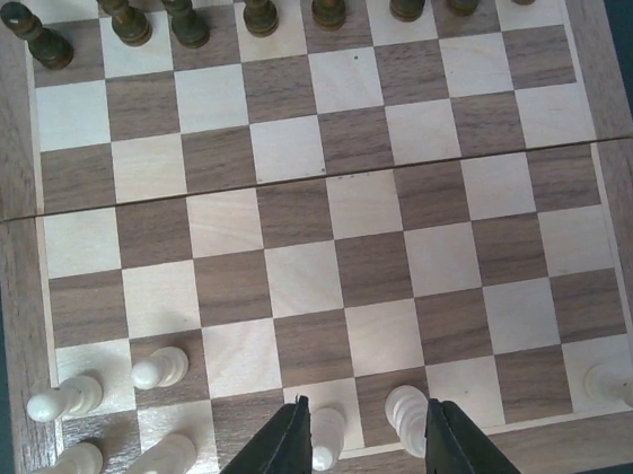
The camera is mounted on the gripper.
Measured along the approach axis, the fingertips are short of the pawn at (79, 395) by 2.3 inches.
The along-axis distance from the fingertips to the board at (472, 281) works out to 4.0 inches.
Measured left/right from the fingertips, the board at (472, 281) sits 1.8 inches right.
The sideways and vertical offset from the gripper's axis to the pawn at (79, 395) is 4.4 inches left and 1.8 inches down.
